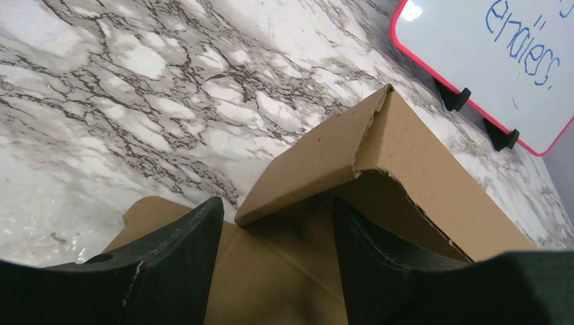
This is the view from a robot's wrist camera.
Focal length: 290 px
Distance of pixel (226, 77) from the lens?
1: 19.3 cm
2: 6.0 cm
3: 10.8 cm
1
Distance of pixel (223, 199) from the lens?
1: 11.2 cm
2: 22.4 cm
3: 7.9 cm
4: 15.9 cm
4
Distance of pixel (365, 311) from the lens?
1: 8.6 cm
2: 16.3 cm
1
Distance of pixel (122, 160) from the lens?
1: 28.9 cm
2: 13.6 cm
2
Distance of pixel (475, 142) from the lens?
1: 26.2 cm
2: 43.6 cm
2
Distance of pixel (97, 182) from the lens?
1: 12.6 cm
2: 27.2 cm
1
